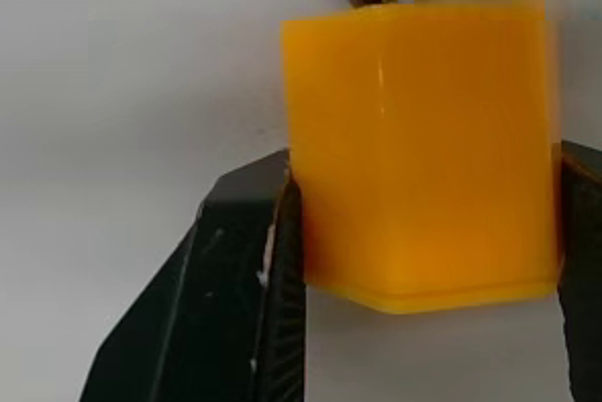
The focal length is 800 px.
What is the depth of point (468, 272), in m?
0.08
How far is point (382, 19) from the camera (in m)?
0.08
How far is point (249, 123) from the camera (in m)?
0.10
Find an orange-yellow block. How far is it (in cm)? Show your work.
Location: (419, 103)
Edges: (414, 5), (436, 308)
Span in pixels = √((436 - 414)² + (308 - 5)²) = 304 px
Physical span ≈ 3.1 cm
Depth = focal length · physical span / span in pixels = 800 · 3.1 / 304 = 8.2 cm
